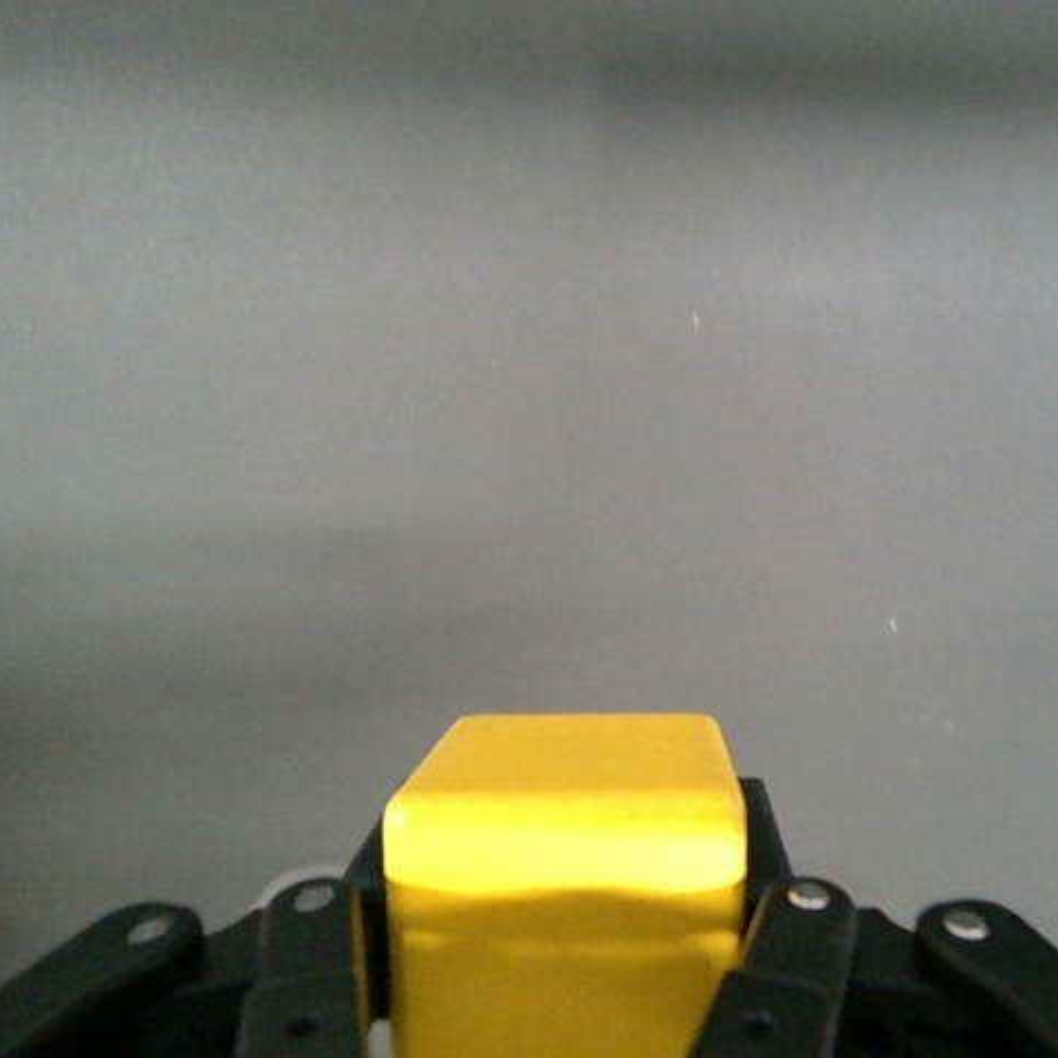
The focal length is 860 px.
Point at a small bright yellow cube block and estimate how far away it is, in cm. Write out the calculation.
Position in the image: (567, 849)
Edge pixels: (386, 886), (741, 886)
Apparent span = 741 − 386 = 355 px
Physical span ≈ 4.9 cm
Depth = focal length × physical span / apparent span = 860 × 4.9 / 355 = 11.9 cm
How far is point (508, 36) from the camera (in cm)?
47.6
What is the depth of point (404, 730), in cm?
57.7
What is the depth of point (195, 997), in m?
0.105
